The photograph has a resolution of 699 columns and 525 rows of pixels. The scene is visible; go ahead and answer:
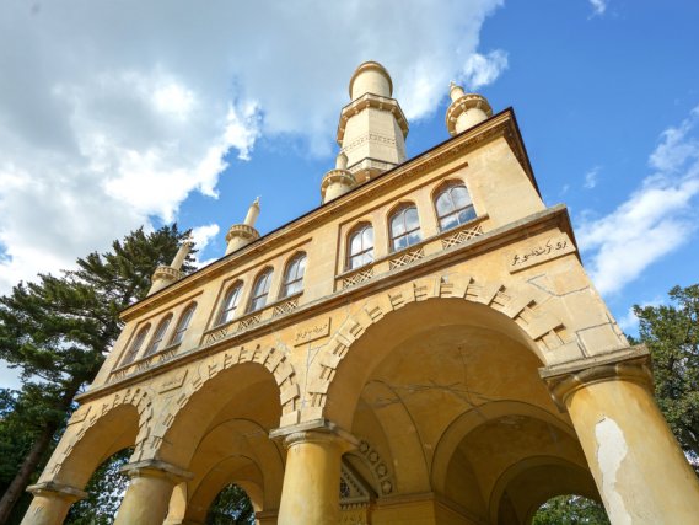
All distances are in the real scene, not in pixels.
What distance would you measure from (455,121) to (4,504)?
68.1 ft

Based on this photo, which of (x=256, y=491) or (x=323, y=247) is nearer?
(x=323, y=247)

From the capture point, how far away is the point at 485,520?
37.1 feet

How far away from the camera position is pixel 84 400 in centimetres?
1291

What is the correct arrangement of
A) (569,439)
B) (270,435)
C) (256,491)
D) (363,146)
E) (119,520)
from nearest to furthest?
(270,435), (119,520), (569,439), (256,491), (363,146)

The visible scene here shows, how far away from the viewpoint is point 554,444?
1090cm

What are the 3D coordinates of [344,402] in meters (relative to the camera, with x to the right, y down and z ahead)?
(-0.09, 2.51, 7.51)

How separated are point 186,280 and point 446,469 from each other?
954cm

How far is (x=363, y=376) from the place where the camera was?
794 cm

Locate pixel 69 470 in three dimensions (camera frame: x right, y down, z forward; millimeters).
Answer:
(-7591, 5625, 11343)

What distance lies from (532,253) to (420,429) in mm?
5849

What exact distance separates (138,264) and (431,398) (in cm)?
2082

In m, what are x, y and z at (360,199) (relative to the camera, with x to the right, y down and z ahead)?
(0.28, -1.60, 10.62)

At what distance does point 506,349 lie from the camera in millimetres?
9010

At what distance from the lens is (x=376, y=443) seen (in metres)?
11.1

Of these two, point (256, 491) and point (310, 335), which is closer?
point (310, 335)

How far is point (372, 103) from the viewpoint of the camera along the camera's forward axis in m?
20.0

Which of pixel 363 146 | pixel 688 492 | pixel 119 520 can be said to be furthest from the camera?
pixel 363 146

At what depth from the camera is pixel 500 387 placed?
31.5 ft

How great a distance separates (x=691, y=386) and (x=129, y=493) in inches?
852

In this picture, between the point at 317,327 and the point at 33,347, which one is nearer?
the point at 317,327

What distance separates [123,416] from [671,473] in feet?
40.8

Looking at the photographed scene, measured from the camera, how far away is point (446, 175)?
942cm
